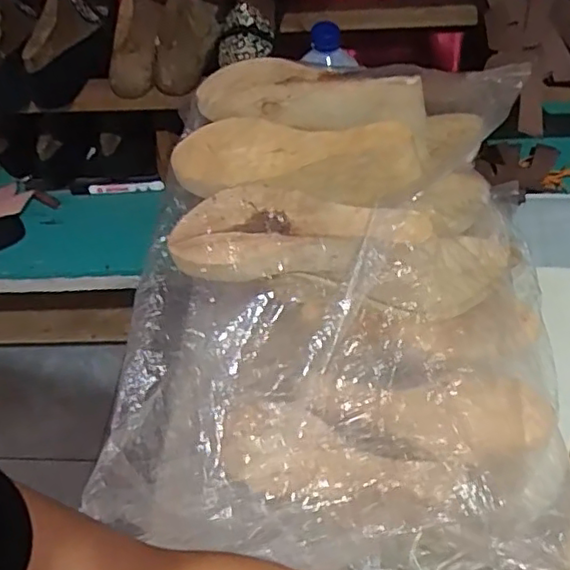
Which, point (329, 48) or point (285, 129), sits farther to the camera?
point (329, 48)

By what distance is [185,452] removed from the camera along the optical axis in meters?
0.419

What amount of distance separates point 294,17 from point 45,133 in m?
0.417

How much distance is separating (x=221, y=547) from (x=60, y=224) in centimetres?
74.7

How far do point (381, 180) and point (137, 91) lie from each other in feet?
1.456

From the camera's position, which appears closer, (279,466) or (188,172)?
(279,466)

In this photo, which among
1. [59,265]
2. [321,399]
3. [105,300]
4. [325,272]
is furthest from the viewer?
[105,300]

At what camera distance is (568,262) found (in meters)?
0.687

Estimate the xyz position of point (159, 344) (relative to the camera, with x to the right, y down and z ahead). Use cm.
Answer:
(-8.5, 4.3, 43.8)

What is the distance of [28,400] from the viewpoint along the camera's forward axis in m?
1.512

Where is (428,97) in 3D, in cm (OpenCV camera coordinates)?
(14.6, -18.7, 62.3)

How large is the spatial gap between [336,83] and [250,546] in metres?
0.399

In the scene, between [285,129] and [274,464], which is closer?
[274,464]

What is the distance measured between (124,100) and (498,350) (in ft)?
1.952

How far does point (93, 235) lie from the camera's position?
992mm

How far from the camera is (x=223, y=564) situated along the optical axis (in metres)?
0.374

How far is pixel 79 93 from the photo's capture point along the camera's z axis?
2.762ft

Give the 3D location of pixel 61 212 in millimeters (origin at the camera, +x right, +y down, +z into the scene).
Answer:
(-347, -110, 1026)

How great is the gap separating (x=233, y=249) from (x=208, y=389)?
0.111 m

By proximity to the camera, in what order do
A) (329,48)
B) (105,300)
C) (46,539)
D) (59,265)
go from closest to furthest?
(46,539), (329,48), (59,265), (105,300)

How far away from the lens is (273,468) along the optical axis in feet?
1.528

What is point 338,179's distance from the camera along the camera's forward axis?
20.56 inches

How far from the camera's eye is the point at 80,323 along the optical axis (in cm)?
140.3
